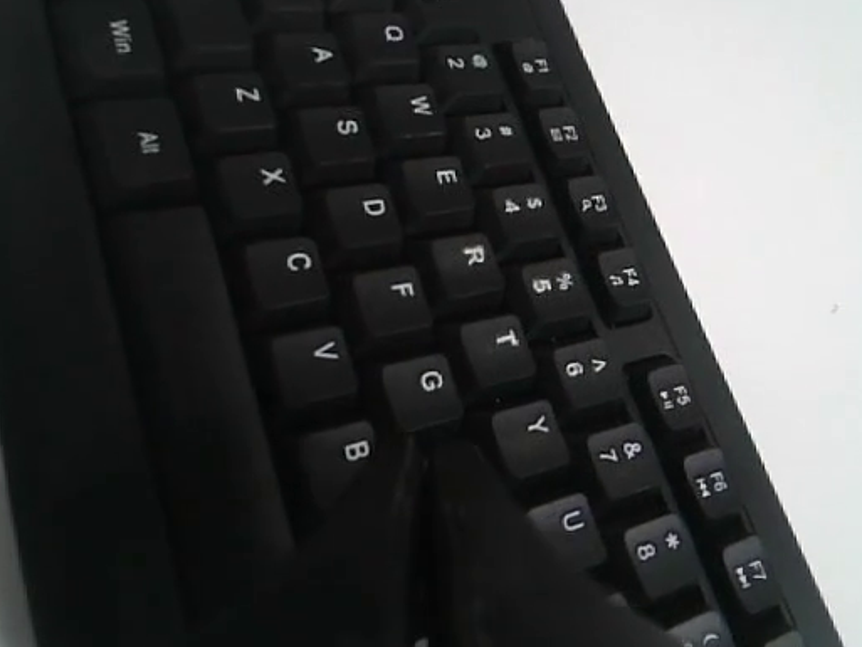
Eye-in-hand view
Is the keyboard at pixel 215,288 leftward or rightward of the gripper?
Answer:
Left.
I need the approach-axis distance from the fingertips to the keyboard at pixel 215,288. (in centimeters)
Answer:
Approx. 4.2 centimeters.
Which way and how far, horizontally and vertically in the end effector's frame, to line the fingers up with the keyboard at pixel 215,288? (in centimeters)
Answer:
Left 3.7 centimeters and up 2.4 centimeters.
